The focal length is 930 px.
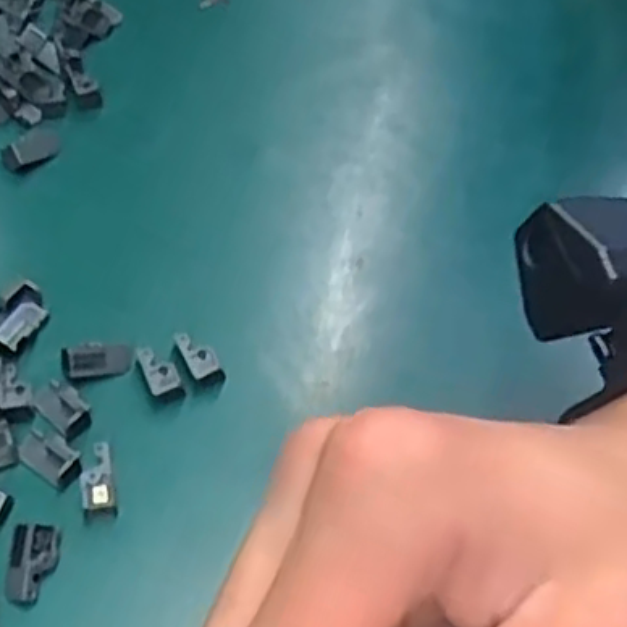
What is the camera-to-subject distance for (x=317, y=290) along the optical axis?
342mm

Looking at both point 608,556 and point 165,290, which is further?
point 165,290

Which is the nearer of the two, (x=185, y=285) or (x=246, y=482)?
(x=246, y=482)

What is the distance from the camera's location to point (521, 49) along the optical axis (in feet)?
1.39

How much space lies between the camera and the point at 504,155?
39.2cm

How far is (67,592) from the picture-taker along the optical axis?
0.871 ft

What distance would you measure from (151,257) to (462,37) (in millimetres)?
184

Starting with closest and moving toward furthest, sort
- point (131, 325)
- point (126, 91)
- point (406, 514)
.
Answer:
1. point (406, 514)
2. point (131, 325)
3. point (126, 91)

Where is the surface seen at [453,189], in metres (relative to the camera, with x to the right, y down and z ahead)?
(0.056, -0.049, 0.375)

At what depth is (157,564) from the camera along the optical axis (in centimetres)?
27.4

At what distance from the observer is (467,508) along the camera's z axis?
0.522 ft

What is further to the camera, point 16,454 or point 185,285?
point 185,285

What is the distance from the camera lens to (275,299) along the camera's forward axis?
13.34 inches

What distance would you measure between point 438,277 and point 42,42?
19.5cm

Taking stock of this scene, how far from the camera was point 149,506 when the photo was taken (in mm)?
284

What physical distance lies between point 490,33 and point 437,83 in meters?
0.04

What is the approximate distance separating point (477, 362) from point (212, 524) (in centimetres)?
11.0

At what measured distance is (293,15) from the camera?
429mm

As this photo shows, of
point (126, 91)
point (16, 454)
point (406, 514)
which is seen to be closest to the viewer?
point (406, 514)

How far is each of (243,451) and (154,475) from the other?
0.099 feet

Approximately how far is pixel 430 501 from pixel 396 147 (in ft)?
0.82

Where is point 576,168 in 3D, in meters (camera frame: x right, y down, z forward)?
(0.107, -0.059, 0.388)

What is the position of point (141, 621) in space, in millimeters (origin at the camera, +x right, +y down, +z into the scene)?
(-50, 89, 265)
